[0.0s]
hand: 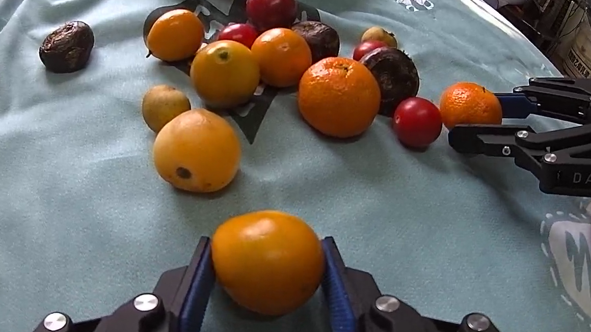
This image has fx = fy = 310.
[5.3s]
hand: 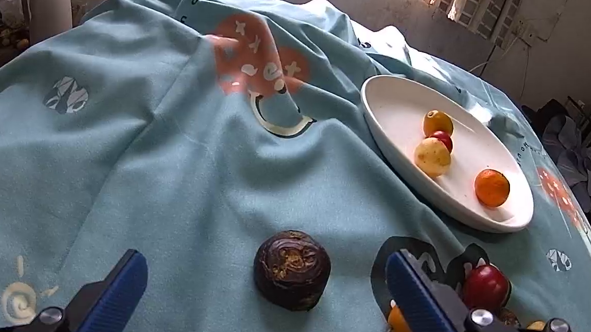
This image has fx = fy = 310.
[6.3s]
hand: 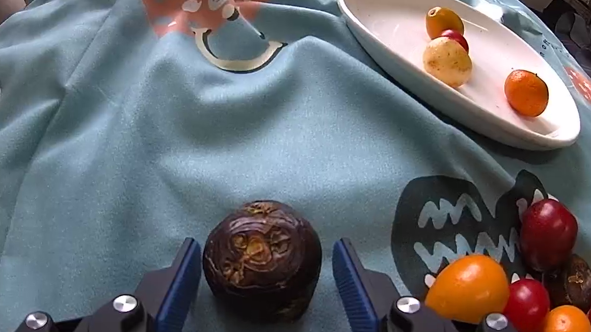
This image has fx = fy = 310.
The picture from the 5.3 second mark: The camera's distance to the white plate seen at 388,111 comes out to 355 millimetres.
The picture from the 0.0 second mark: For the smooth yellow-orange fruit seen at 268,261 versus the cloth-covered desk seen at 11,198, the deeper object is the cloth-covered desk.
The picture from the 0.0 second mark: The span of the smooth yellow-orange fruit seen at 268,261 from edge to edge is 38 millimetres.
